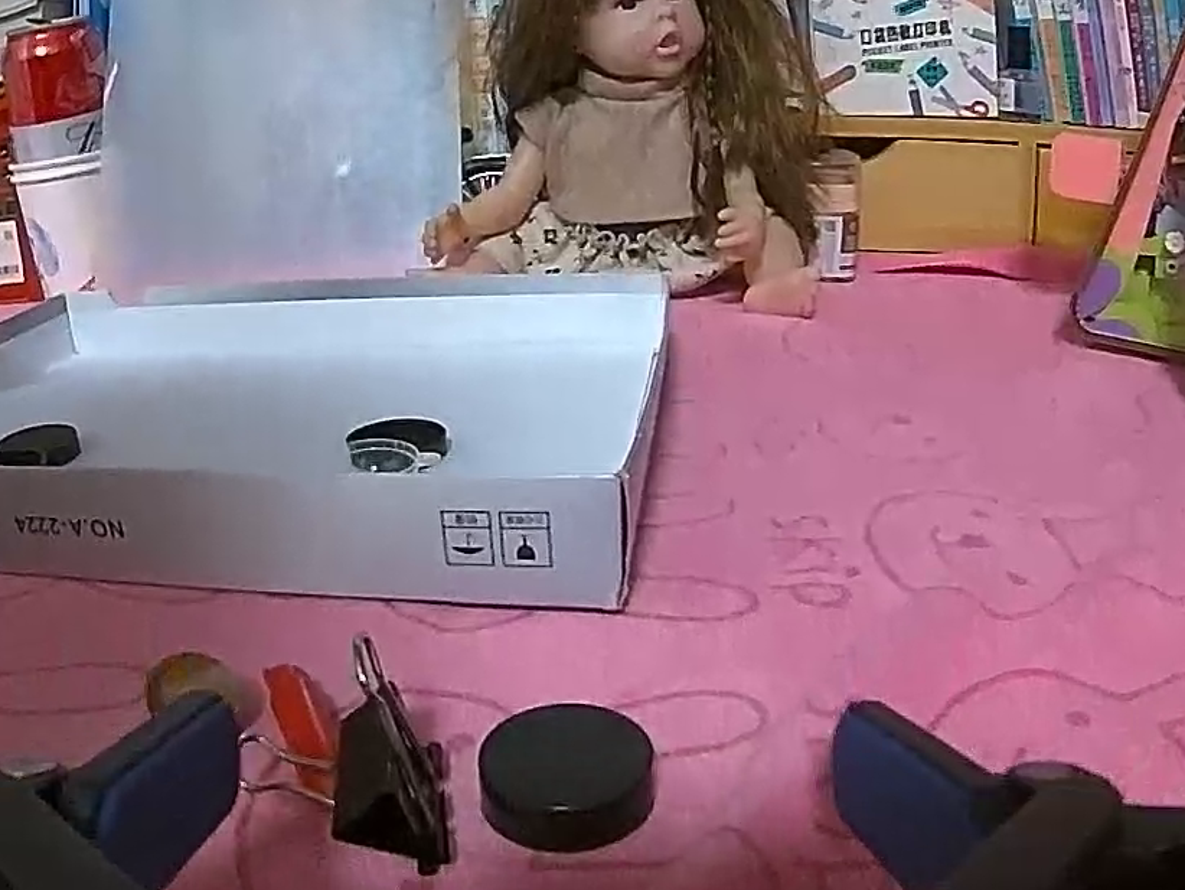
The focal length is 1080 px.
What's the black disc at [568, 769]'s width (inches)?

1.3 inches

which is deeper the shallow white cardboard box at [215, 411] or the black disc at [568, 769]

the shallow white cardboard box

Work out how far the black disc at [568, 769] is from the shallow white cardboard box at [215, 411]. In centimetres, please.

26.9 centimetres

